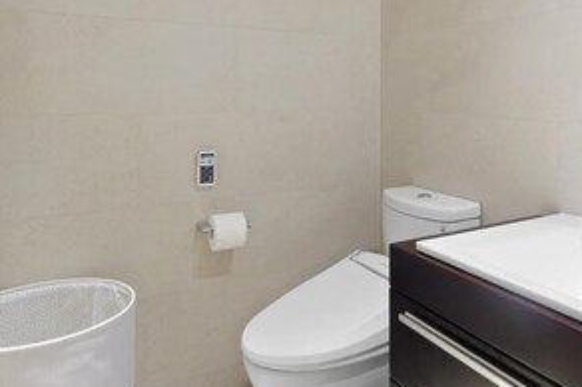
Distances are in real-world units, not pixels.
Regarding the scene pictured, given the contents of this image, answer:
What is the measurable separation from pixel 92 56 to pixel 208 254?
755mm

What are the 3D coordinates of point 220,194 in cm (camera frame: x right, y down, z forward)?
(-23, -1, 190)

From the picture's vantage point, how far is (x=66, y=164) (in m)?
1.71

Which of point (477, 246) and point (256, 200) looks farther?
point (256, 200)

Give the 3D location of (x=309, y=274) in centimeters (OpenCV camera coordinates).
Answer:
(9, 29, 210)

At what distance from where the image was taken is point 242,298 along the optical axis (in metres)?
2.02

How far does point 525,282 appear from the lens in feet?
2.80

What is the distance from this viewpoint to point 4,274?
5.58 feet

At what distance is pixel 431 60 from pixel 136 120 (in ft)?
3.34

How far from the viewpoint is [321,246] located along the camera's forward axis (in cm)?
210

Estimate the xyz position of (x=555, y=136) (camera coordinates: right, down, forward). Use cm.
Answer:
(72, -15, 131)

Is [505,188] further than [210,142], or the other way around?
[210,142]

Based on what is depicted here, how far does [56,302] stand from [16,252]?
185 mm

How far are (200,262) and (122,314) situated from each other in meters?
0.46

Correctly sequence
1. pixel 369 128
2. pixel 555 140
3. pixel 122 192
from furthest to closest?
pixel 369 128 > pixel 122 192 > pixel 555 140

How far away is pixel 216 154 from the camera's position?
187 centimetres

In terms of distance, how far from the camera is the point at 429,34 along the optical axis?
1.76 meters

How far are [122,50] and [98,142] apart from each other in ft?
0.97

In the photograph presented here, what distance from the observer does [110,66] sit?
170 cm

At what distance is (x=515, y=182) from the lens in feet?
4.80

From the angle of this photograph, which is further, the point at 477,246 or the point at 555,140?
the point at 555,140

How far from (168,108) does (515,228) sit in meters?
1.17

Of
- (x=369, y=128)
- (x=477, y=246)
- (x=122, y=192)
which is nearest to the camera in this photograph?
(x=477, y=246)
